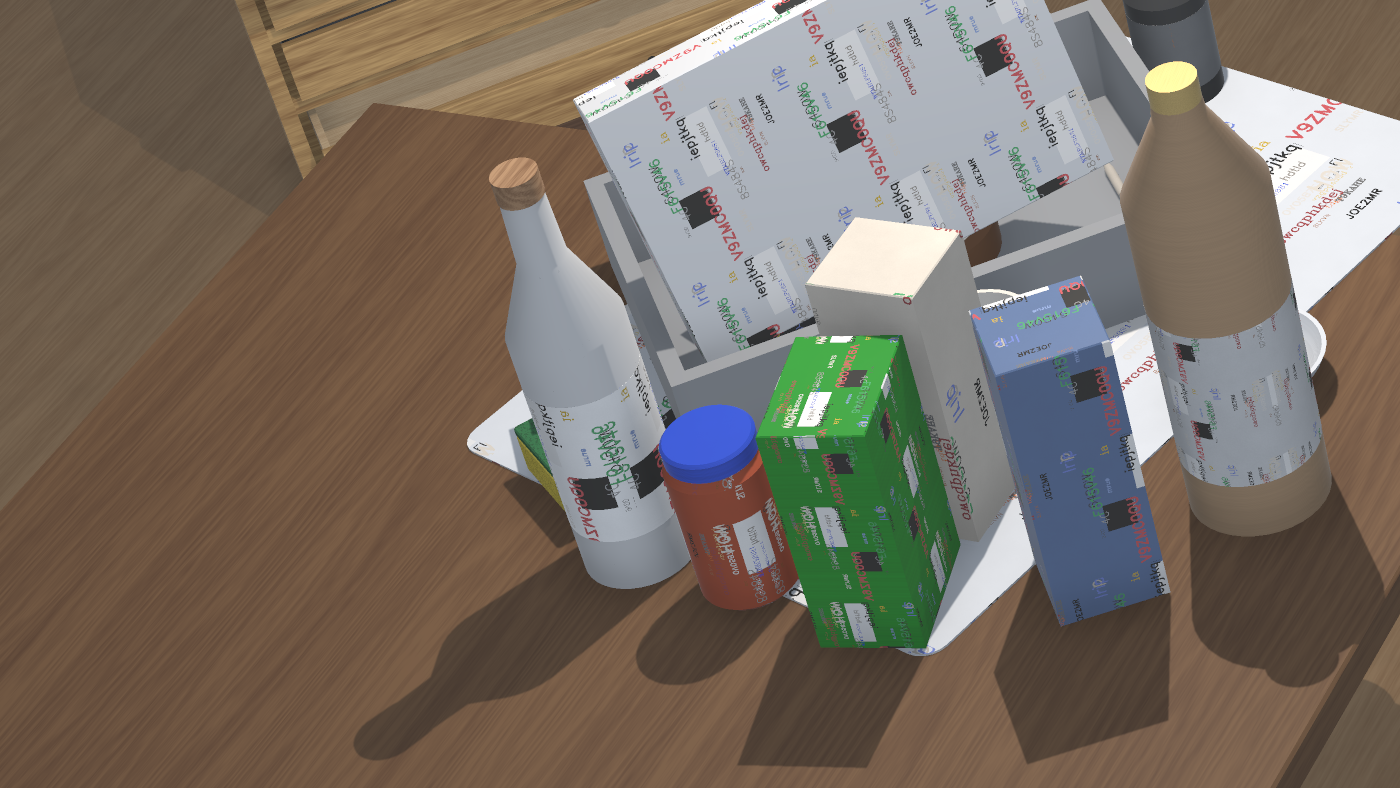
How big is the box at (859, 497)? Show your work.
True size ~ 19.5 cm
Edge pixels: (815, 337), (901, 647)
Apparent size = sqrt((901 - 815)**2 + (647 - 337)**2) = 322 px
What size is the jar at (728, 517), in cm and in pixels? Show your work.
True size ~ 13.0 cm
Edge pixels: (697, 408), (754, 608)
Apparent size = sqrt((754 - 697)**2 + (608 - 408)**2) = 208 px
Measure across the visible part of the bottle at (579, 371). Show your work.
True size ~ 7.5 cm
Edge pixels: (523, 391), (639, 352)
Apparent size = sqrt((639 - 523)**2 + (391 - 352)**2) = 122 px
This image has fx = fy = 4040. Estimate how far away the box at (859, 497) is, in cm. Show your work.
Distance = focal length * true size / apparent size = 4040 * 19.5 / 322 = 244.7 cm
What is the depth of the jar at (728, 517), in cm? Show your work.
Distance = focal length * true size / apparent size = 4040 * 13.0 / 208 = 252.5 cm
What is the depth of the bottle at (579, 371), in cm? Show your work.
Distance = focal length * true size / apparent size = 4040 * 7.5 / 122 = 248.4 cm
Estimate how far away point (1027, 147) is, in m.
2.608
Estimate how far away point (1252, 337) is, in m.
2.351
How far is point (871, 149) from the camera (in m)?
2.585
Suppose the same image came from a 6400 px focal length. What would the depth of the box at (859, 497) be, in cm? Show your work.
Distance = focal length * true size / apparent size = 6400 * 19.5 / 322 = 387.6 cm
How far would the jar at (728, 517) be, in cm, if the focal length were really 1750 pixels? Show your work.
Distance = focal length * true size / apparent size = 1750 * 13.0 / 208 = 109.4 cm
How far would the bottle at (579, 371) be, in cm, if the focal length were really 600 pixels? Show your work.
Distance = focal length * true size / apparent size = 600 * 7.5 / 122 = 36.9 cm
